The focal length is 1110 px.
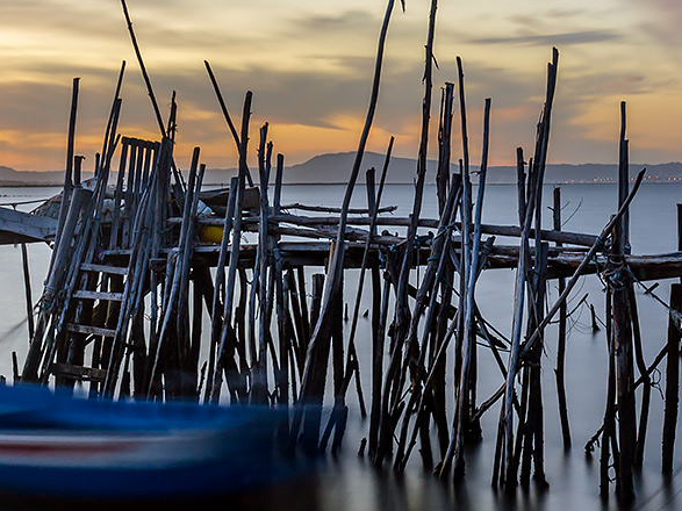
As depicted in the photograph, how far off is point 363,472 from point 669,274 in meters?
3.58

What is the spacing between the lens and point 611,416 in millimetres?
9974

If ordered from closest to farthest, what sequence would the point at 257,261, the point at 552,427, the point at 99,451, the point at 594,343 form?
the point at 99,451 < the point at 257,261 < the point at 552,427 < the point at 594,343

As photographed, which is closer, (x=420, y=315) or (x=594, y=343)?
(x=420, y=315)

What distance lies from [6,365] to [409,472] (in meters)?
10.2

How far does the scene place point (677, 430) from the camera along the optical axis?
13245 millimetres

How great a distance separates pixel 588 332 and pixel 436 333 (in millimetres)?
11303

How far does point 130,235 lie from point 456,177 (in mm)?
3858

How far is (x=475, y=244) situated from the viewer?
9.75 m

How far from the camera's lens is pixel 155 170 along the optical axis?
11.7 m

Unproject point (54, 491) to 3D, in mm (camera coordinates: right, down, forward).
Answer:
(-2330, 1937, 9481)

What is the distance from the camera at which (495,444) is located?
11.5m

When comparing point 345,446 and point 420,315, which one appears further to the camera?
point 345,446

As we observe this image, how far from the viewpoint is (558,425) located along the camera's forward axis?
13.5 metres

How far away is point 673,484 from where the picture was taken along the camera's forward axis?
10531 millimetres

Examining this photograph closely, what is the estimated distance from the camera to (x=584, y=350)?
19.4 m

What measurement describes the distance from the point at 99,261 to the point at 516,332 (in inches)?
194

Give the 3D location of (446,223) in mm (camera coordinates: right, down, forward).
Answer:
(964, -285, 9913)

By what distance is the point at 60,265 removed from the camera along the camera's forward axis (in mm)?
12029

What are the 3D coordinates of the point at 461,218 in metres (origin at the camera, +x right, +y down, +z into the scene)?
(1.11, -0.33, 9.97)

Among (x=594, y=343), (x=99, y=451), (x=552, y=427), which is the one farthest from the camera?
(x=594, y=343)

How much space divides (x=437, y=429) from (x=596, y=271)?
8.44 feet

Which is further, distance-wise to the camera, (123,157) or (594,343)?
(594,343)
